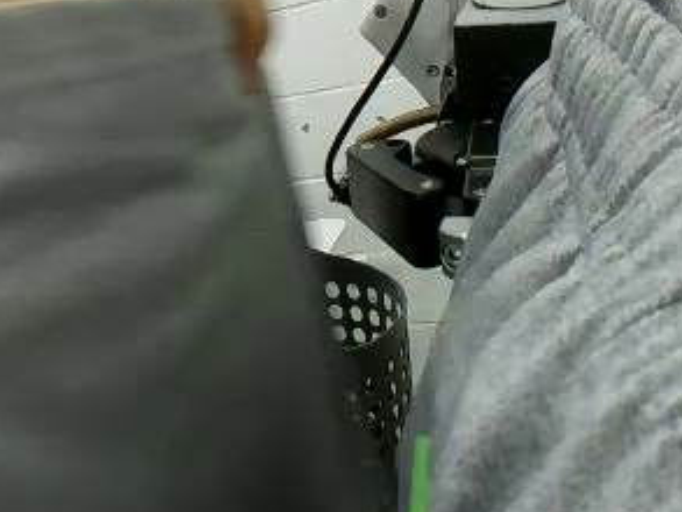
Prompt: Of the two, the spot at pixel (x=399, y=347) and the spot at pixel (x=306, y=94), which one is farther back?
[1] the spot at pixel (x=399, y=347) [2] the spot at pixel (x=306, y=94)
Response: 2

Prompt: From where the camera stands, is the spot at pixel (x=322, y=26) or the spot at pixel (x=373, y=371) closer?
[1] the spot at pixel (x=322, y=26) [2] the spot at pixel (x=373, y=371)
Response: 2

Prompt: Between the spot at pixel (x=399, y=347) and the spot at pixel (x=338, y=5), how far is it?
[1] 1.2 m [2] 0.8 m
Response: 1

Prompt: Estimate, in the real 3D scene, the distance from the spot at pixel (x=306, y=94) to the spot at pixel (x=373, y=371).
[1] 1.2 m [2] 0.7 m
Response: 1

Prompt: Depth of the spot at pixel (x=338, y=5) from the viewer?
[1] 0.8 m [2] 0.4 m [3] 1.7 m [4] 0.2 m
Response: 3

